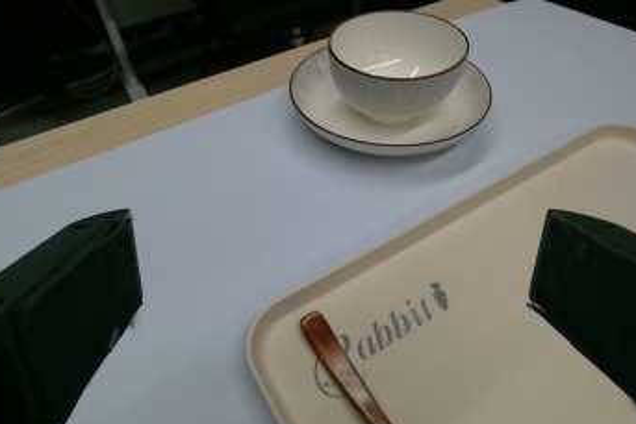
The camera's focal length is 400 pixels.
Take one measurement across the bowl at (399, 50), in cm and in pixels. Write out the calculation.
Physical size ≈ 9.9 cm
Opposite edges: (330, 67), (460, 67)
Size in pixels = 460 - 330 = 130 px
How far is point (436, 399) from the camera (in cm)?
21.8
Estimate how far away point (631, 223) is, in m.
0.29
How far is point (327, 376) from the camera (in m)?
0.23
